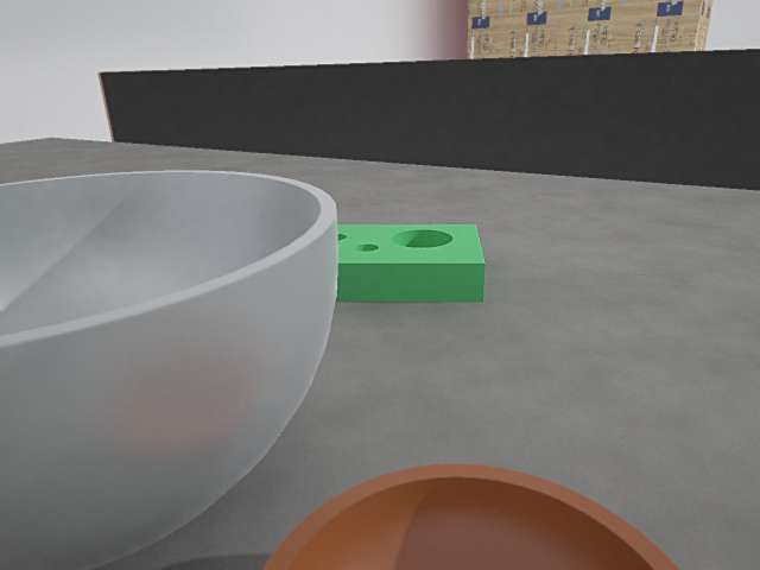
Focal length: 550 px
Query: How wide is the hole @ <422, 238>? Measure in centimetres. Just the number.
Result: 3.8
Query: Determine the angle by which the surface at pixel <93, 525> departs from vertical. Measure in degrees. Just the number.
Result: 23
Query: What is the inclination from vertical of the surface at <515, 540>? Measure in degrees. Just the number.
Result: 37
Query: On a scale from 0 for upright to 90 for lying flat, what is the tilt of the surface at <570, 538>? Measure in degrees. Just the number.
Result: 19
